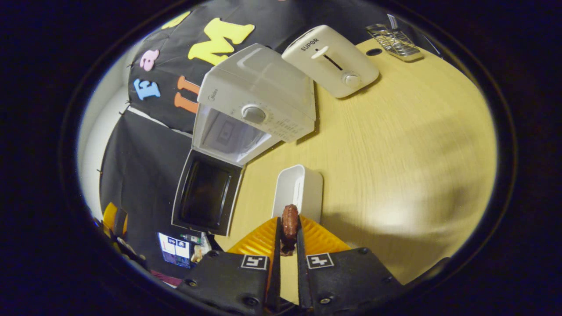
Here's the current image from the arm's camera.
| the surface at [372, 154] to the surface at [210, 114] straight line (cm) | 34.5 |
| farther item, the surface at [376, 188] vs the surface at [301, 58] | surface at [301, 58] |
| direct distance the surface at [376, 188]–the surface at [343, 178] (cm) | 5.6 |
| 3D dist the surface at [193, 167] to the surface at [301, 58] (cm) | 51.3 |
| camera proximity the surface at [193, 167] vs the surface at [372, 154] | surface at [372, 154] |
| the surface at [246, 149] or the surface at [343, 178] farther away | surface at [246, 149] |
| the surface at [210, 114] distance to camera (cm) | 29.0 |
